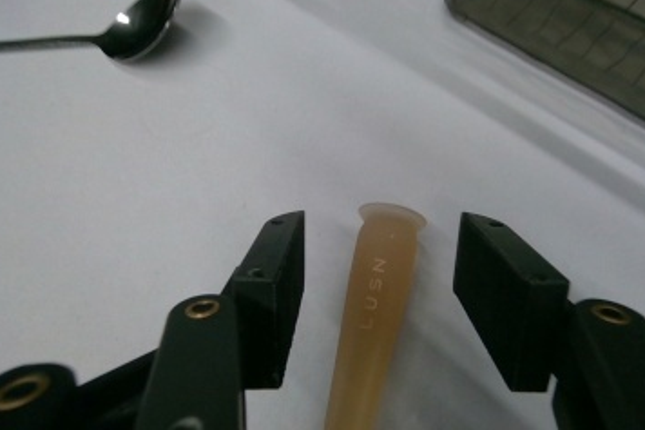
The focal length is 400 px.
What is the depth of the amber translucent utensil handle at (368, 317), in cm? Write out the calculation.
Real span ≈ 1.7 cm
Endpoints: (342, 313), (401, 323)
Span in pixels = √((401 − 342)² + (323 − 313)²) = 60 px
Distance = focal length × real span ÷ span in pixels = 400 × 1.7 ÷ 60 = 11.3 cm
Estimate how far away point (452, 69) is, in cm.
15.2
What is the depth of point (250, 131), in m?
0.151
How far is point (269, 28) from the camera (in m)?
0.172
